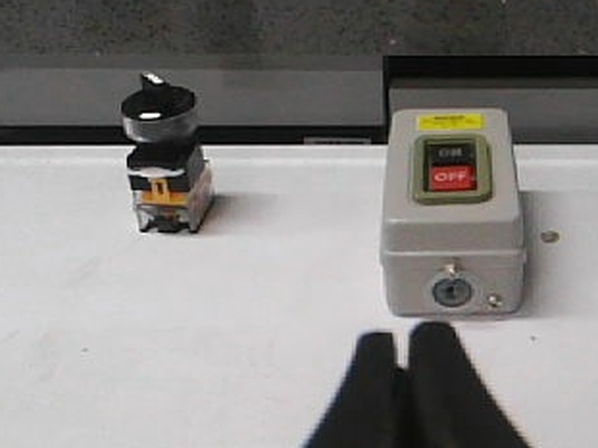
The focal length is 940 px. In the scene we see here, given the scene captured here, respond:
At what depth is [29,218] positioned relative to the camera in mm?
495

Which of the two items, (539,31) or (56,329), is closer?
(56,329)

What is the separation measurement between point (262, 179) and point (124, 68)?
102 millimetres

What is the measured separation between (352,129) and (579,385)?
0.226 m

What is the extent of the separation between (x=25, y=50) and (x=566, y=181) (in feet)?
0.970

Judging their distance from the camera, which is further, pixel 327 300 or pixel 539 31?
pixel 539 31

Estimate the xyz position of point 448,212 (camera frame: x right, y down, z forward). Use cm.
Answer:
(6.0, -0.4, 37.5)

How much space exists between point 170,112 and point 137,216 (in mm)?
58

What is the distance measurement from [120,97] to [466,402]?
0.476 m

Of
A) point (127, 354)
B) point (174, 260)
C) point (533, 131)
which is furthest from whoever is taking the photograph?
point (533, 131)

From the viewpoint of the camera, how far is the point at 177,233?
0.470m

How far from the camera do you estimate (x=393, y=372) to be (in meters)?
0.100

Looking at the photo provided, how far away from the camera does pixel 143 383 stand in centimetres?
38.4

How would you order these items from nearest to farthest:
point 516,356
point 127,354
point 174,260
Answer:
point 516,356
point 127,354
point 174,260

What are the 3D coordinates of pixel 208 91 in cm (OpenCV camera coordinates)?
(-5.1, -7.4, 53.4)

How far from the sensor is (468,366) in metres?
0.099

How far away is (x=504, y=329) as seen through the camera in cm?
38.8

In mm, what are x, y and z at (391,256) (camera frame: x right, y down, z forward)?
(37, 13, 381)

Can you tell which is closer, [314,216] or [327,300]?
[327,300]

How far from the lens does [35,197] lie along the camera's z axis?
511 mm

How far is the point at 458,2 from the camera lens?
0.469 metres

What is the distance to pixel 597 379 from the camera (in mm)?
357

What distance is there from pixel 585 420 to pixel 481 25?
0.713 ft
